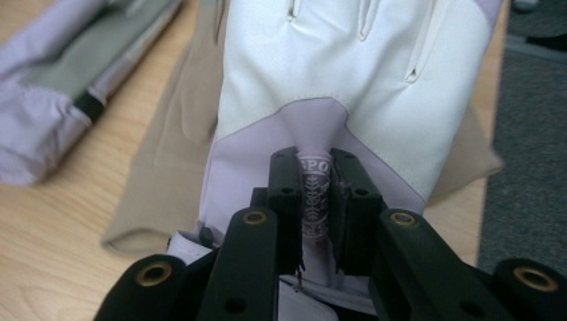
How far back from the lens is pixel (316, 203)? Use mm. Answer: 97 mm
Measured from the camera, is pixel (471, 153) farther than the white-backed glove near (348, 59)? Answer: yes
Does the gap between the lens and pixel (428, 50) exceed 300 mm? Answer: no
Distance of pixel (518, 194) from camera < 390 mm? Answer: no
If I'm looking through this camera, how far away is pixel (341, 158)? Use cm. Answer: 10 cm
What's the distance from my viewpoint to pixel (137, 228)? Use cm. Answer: 17 cm
